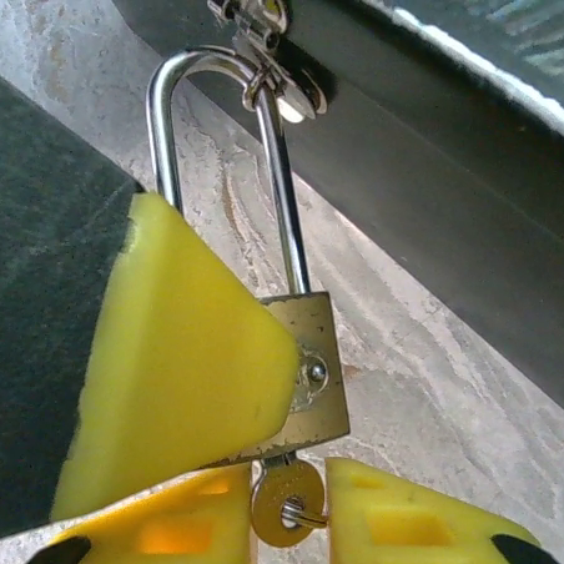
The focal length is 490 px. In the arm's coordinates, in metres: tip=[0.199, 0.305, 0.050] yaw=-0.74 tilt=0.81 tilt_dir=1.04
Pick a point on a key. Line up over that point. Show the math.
Key: at (285, 509)
Where the gripper would land: (292, 484)
Error right in the image ≈ 0.001 m
Error up in the image ≈ -0.004 m
Image right, in the arm's axes = (cos(yaw), sin(yaw)) = (cos(-0.74), sin(-0.74)) = (0.738, -0.674)
Image up, in the arm's axes = (-sin(yaw), cos(yaw)) = (0.674, 0.738)
Move = error right × image right + error up × image up = 0.001 × (0.738, -0.674) + (-0.004) × (0.674, 0.738) = (-0.002, -0.004) m
Target = tip + move = (0.199, 0.305) + (-0.002, -0.004) = (0.197, 0.301) m
Length of the move = √((-0.002)² + (-0.004)²) = 0.004 m
Already lined up (within 0.02 m)? 0.004 < 0.02, so yes
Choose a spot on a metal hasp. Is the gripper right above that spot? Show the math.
Metal hasp: at (266, 56)
Where the gripper would land: (292, 484)
Error right in the image ≈ 0.002 m
Error up in the image ≈ 0.075 m
Image right, in the arm's axes = (cos(yaw), sin(yaw)) = (cos(-0.74), sin(-0.74)) = (0.738, -0.674)
Image up, in the arm's axes = (-sin(yaw), cos(yaw)) = (0.674, 0.738)
Move = error right × image right + error up × image up = 0.002 × (0.738, -0.674) + 0.075 × (0.674, 0.738) = (0.052, 0.054) m
Target = tip + move = (0.199, 0.305) + (0.052, 0.054) = (0.251, 0.359) m
Length of the move = √(0.052² + 0.054²) = 0.075 m
Lined up (within 0.02 m)? 0.075 ≥ 0.02, so no
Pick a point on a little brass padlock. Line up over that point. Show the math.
Little brass padlock: at (307, 374)
Where the gripper would land: (292, 484)
Error right in the image ≈ 0.006 m
Error up in the image ≈ 0.018 m
Image right, in the arm's axes = (cos(yaw), sin(yaw)) = (cos(-0.74), sin(-0.74)) = (0.738, -0.674)
Image up, in the arm's axes = (-sin(yaw), cos(yaw)) = (0.674, 0.738)
Move = error right × image right + error up × image up = 0.006 × (0.738, -0.674) + 0.018 × (0.674, 0.738) = (0.017, 0.009) m
Target = tip + move = (0.199, 0.305) + (0.017, 0.009) = (0.216, 0.314) m
Length of the move = √(0.017² + 0.009²) = 0.019 m
Already lined up (within 0.02 m)? 0.019 < 0.02, so yes
